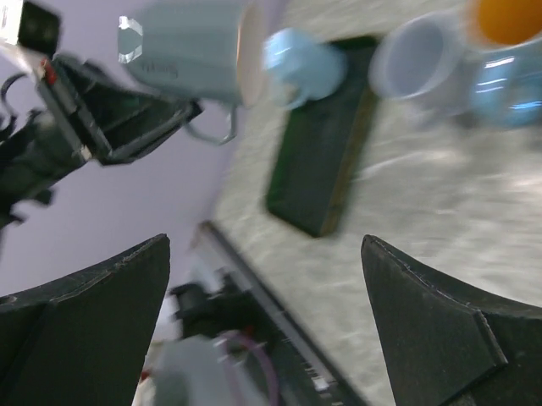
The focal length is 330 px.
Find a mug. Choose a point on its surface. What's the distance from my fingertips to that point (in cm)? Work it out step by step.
Where the fingertips would meet: pixel (265, 242), depth ≈ 14.9 cm
Mug: pixel (198, 50), depth ≈ 24.6 cm
Ahead = object depth − fingertip depth = 24.6 − 14.9 = 9.7 cm
Right of the fingertips ≈ -5.3 cm
Down from the fingertips ≈ -13.1 cm
Total distance = √(ahead² + right² + down²) = √(9.7² + (-5.3)² + (-13.1)²) = 17.1 cm
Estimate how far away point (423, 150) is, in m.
0.407
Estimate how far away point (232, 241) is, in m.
0.726
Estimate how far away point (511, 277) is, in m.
0.315
